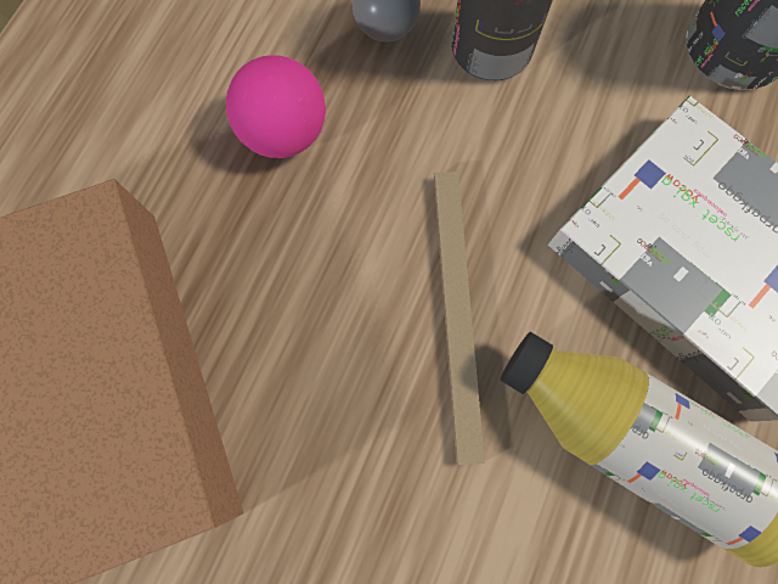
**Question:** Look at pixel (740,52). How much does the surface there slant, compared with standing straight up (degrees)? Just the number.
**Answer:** 0

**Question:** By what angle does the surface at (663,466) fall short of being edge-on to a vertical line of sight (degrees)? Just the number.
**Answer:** 60

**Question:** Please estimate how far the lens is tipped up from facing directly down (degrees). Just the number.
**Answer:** 14

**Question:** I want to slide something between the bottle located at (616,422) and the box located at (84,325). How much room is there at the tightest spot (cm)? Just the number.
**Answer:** 15

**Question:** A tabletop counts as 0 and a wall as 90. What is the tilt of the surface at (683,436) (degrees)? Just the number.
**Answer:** 6

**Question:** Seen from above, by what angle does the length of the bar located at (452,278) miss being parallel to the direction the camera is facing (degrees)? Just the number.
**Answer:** 3

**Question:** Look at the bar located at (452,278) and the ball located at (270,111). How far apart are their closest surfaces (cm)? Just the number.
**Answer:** 7

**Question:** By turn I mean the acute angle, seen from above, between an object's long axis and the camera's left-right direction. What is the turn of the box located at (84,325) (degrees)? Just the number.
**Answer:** 69

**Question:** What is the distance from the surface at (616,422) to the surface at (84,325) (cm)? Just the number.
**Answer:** 26

